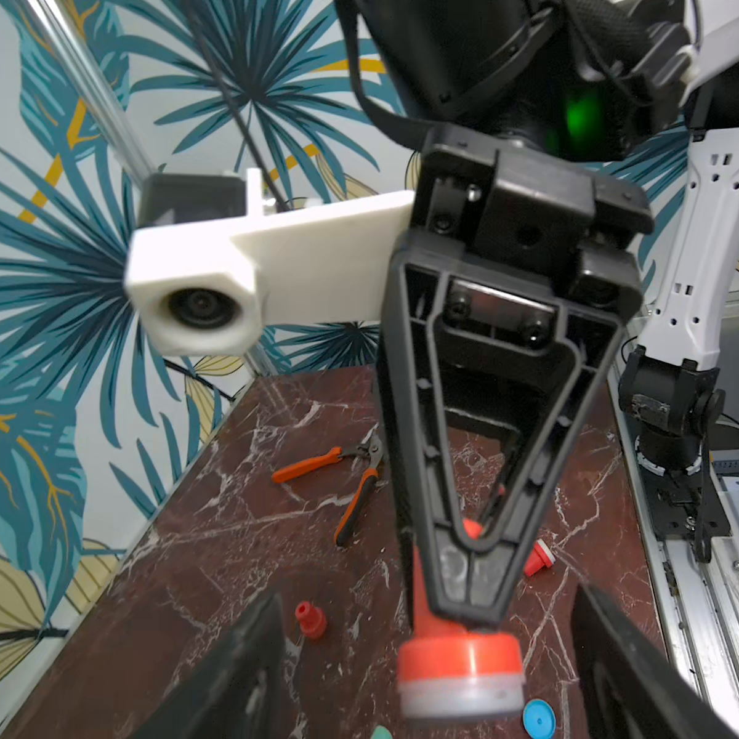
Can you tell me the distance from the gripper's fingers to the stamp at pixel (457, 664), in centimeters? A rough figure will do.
roughly 2 cm

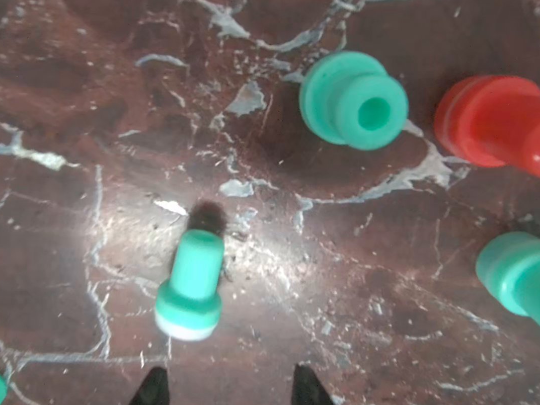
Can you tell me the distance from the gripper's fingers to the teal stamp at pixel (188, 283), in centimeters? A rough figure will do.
roughly 4 cm

